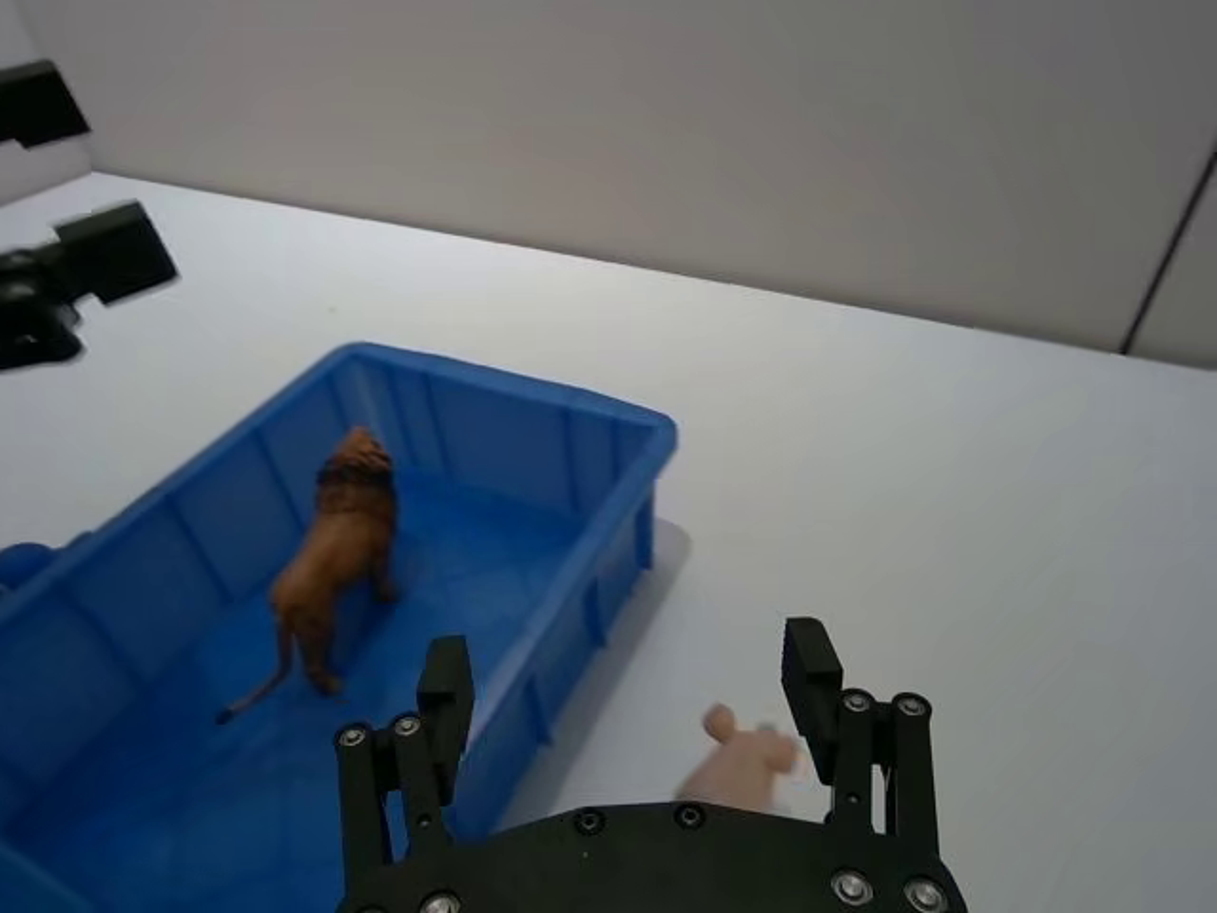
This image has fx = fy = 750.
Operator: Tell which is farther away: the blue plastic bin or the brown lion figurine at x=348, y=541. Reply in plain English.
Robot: The blue plastic bin is further.
